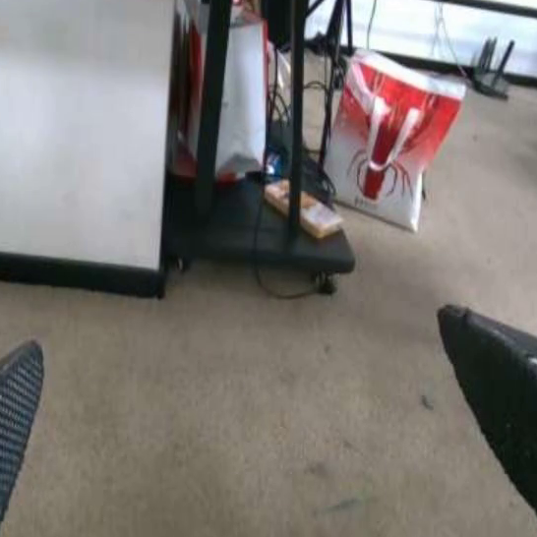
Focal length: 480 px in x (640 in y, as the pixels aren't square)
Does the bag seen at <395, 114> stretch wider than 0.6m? No
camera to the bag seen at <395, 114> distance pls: ~1.197m
